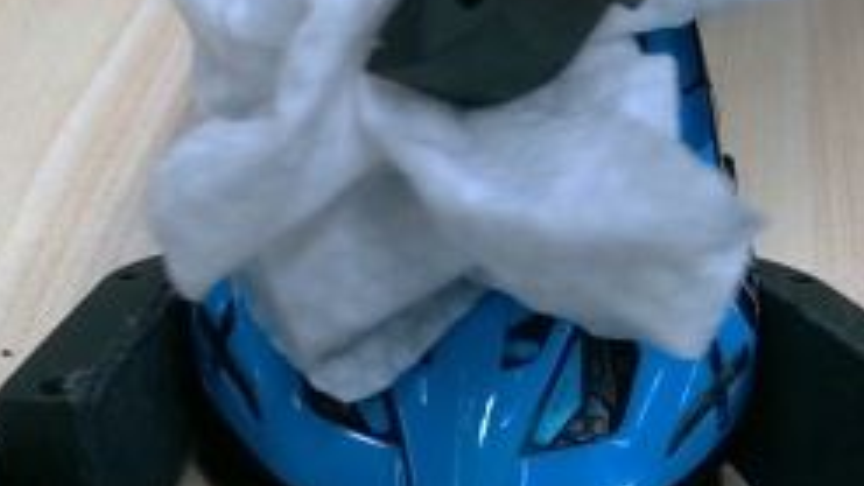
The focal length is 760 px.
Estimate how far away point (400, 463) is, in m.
0.074
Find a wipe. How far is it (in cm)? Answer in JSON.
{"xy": [376, 204], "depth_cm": 6.2}
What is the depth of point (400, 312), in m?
0.073
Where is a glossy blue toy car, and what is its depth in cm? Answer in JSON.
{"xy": [522, 466], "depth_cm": 7.3}
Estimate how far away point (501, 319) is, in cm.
7.7
